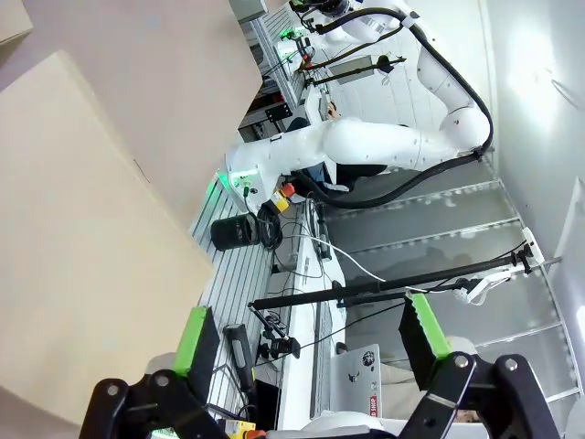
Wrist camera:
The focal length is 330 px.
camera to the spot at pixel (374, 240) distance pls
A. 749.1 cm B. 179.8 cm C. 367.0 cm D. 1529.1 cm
C
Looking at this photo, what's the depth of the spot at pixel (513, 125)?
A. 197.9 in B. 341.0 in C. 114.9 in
C
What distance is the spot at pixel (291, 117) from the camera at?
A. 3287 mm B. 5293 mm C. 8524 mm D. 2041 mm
D
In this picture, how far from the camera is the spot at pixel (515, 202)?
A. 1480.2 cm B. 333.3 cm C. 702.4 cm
B
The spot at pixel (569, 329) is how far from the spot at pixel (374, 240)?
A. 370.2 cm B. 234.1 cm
B
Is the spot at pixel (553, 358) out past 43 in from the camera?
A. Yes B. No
A
